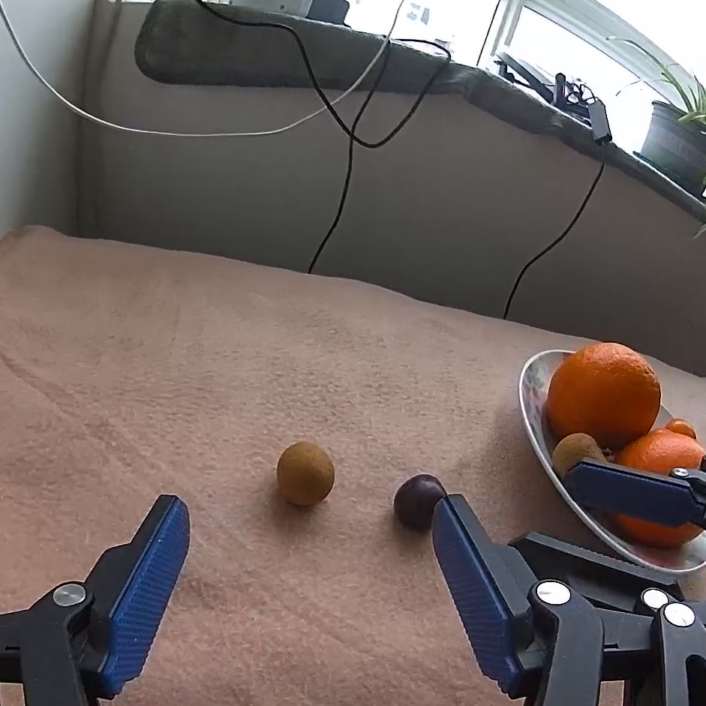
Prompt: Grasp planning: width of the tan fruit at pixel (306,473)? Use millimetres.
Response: 24 mm or so.

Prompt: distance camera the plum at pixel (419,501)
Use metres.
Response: It's about 0.190 m away.

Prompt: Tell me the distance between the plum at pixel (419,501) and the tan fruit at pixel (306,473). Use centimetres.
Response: Close to 5.1 cm.

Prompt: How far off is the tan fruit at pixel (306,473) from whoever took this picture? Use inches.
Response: Roughly 7.3 in.

